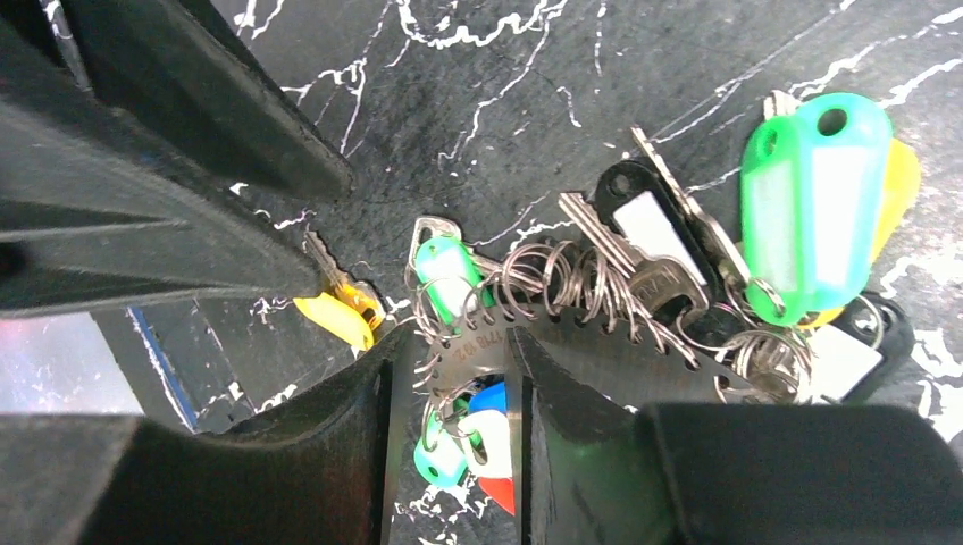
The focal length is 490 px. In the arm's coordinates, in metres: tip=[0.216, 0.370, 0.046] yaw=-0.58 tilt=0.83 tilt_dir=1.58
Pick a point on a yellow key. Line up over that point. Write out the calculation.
Yellow key: pixel (904, 173)
Going straight down, the gripper lands at: (488, 319)
Offset right in the picture ~ 0.102 m
Offset up in the picture ~ 0.048 m
Picture right, in the arm's axes = (cos(yaw), sin(yaw)) = (cos(-0.58), sin(-0.58)) = (0.836, -0.548)
Picture up, in the arm's axes = (-sin(yaw), cos(yaw)) = (0.548, 0.836)
Move = offset right * picture right + offset up * picture up = 0.102 * (0.836, -0.548) + 0.048 * (0.548, 0.836) = (0.112, -0.016) m
New position = tip + move = (0.216, 0.370) + (0.112, -0.016) = (0.328, 0.354) m
Distance to move = sqrt(0.112**2 + (-0.016)**2) = 0.113 m
Lined up to begin with (within 0.02 m)? 0.113 >= 0.02, so no
